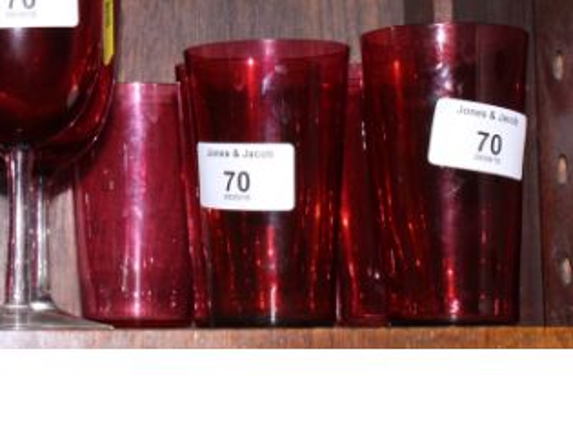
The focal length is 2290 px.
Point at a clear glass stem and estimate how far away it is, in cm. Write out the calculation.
Pixel: (19, 226)
Edges: (19, 306), (20, 148)
Apparent size = √((20 - 19)² + (306 - 148)²) = 158 px
Physical size ≈ 5.4 cm
Distance from the camera = focal length · physical size / apparent size = 2290 · 5.4 / 158 = 78.3 cm
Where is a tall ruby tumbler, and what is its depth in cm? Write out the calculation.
Pixel: (450, 166)
Edges: (439, 24), (457, 322)
Apparent size = √((457 - 439)² + (322 - 24)²) = 299 px
Physical size ≈ 9.9 cm
Distance from the camera = focal length · physical size / apparent size = 2290 · 9.9 / 299 = 75.8 cm
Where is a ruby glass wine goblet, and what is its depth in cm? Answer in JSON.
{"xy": [19, 55], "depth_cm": 75.2}
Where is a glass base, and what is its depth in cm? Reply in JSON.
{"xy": [22, 319], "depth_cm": 75.1}
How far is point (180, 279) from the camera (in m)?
0.83
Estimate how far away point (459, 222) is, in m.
0.76
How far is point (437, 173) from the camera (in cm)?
76.1
